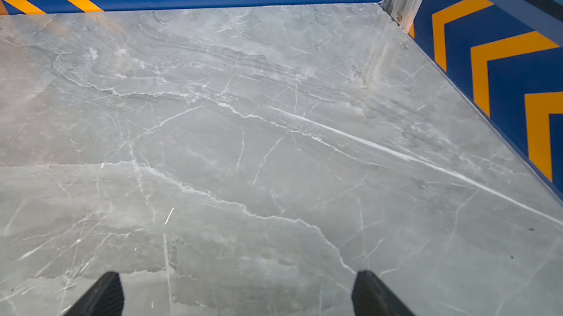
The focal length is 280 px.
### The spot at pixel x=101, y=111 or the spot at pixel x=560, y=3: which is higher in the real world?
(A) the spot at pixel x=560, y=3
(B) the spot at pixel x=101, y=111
A

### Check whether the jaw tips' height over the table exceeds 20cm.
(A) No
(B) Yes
A

